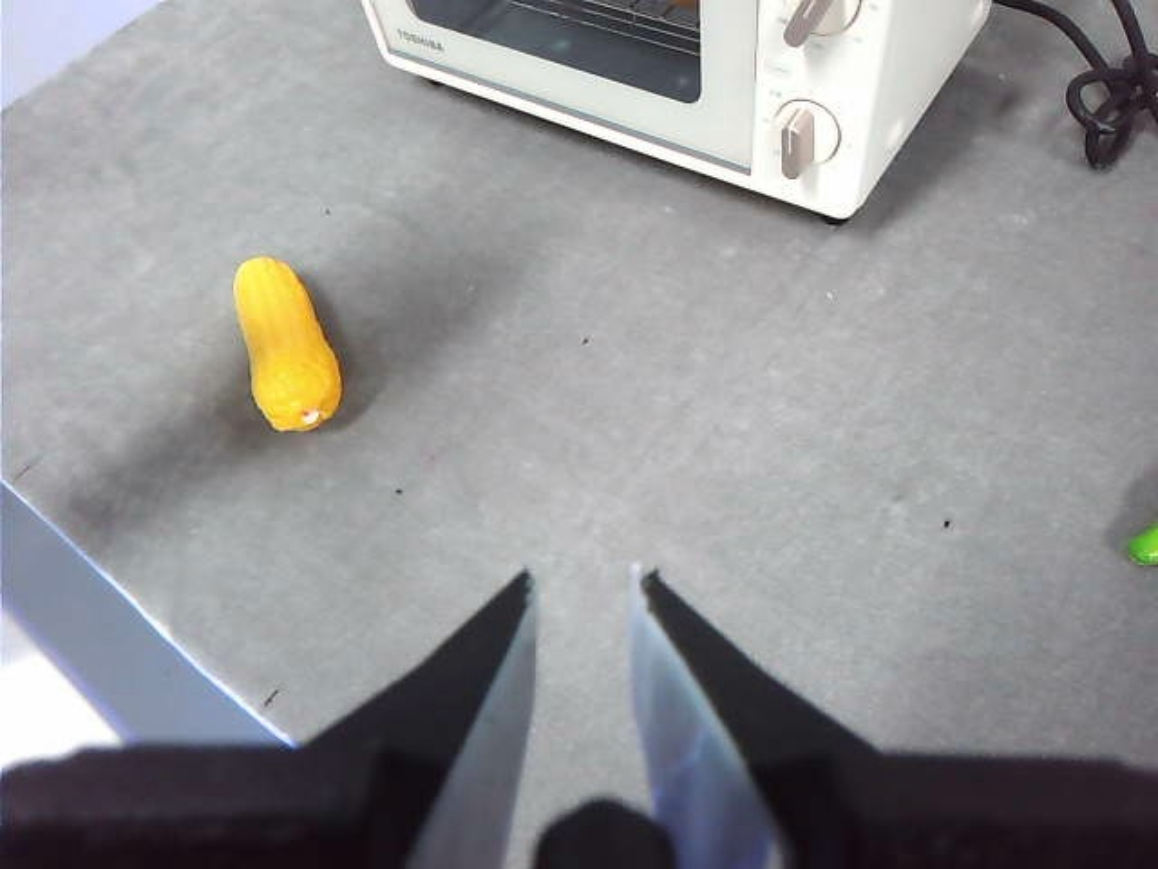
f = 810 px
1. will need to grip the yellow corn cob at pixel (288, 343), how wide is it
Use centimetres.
about 4.3 cm
